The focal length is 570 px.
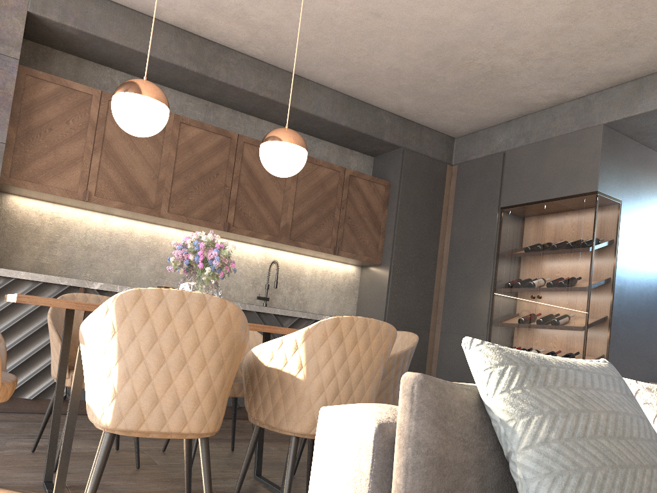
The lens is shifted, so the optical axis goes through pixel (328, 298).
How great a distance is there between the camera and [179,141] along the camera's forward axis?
4.65 metres

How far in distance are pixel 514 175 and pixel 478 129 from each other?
767 millimetres

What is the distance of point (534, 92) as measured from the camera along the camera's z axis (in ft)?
16.0

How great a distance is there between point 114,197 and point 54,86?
2.87 feet

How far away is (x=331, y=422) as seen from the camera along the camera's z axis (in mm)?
1361

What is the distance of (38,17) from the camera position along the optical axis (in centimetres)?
401

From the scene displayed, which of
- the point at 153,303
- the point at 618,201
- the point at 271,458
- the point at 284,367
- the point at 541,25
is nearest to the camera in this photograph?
the point at 153,303

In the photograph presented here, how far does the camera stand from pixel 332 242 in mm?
5435

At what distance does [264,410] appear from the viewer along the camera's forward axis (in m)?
2.09

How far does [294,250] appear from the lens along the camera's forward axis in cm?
547

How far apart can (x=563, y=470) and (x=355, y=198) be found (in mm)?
4708

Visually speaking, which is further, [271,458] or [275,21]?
[275,21]

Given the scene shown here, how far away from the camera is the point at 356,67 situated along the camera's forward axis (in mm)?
4801

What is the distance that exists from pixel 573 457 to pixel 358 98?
4.86 m

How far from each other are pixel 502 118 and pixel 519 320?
197 centimetres

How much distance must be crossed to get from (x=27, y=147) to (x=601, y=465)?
424 cm

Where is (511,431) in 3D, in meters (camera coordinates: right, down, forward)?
(0.37, 0.27, 1.13)

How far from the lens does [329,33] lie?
433 centimetres

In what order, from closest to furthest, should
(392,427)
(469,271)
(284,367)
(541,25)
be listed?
(392,427), (284,367), (541,25), (469,271)

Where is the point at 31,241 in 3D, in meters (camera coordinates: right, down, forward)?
(-2.29, -0.44, 4.38)

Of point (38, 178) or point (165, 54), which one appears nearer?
point (38, 178)

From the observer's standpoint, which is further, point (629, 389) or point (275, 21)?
point (275, 21)

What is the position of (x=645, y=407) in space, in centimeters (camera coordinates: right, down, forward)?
(94, 32, 168)
